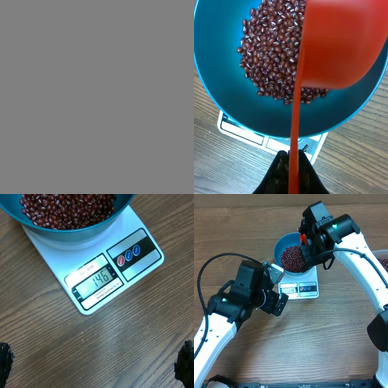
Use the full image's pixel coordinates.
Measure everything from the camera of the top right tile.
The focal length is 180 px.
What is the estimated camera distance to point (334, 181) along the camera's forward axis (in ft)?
0.86

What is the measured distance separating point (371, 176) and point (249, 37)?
25.4cm

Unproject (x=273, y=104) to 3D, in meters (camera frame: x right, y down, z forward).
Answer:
(-0.020, 0.008, 0.199)

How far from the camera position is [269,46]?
19.3cm

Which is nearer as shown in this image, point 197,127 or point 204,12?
point 204,12

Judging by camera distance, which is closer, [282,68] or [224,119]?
[282,68]

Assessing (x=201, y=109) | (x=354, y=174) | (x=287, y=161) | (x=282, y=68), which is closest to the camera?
(x=287, y=161)

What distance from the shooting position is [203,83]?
159mm

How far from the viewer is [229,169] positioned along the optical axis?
0.936ft

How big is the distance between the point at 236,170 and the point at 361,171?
0.19 metres

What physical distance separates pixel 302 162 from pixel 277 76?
13.1 cm

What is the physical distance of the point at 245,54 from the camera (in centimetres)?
20.5

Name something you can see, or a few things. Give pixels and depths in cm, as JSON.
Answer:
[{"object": "bowl", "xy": [217, 81], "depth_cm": 17.1}]

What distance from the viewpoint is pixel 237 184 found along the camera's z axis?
287 mm

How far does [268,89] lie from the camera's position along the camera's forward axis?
0.20 metres

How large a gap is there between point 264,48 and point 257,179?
20.7cm

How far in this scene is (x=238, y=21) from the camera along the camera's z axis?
197mm

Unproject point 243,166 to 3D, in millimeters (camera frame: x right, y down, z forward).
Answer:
(-75, 112, 281)
